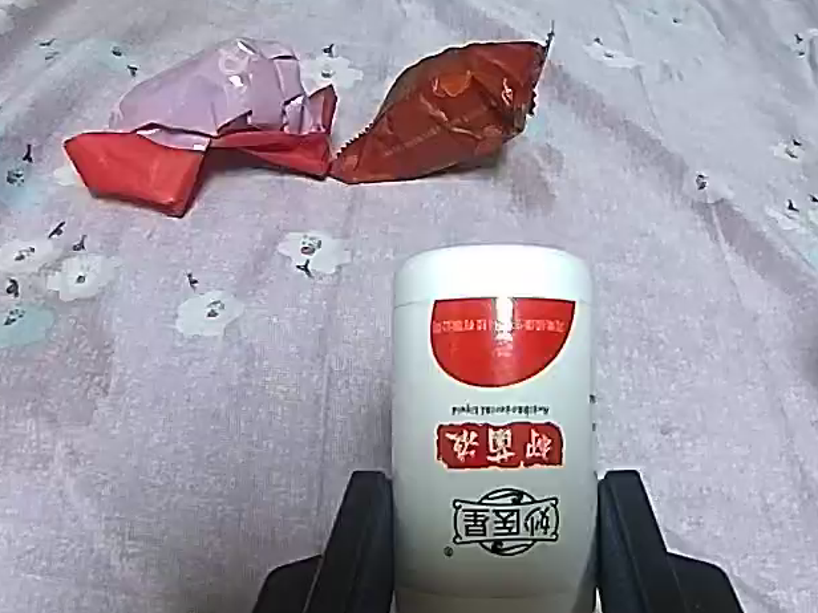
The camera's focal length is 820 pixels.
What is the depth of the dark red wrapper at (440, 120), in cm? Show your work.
True span: about 3.6 cm
Edges: (425, 59), (453, 167)
Apparent span = sqrt((453 - 425)^2 + (167 - 59)^2) = 112 px
Distance = focal length * true span / apparent span = 820 * 3.6 / 112 = 26.4 cm
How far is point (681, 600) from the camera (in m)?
0.090
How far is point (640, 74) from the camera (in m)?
0.361
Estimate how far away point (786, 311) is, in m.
0.243
